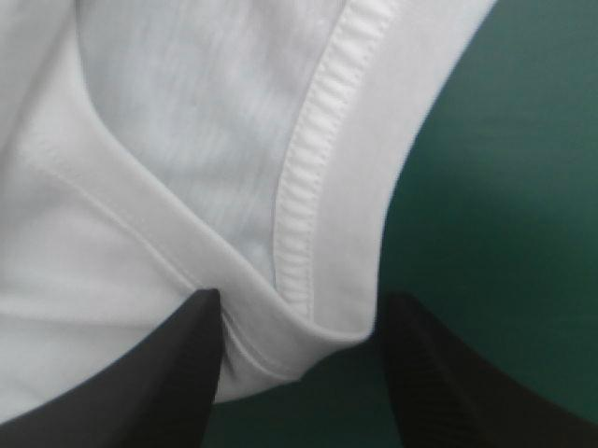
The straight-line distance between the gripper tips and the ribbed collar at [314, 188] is 0.038 m.
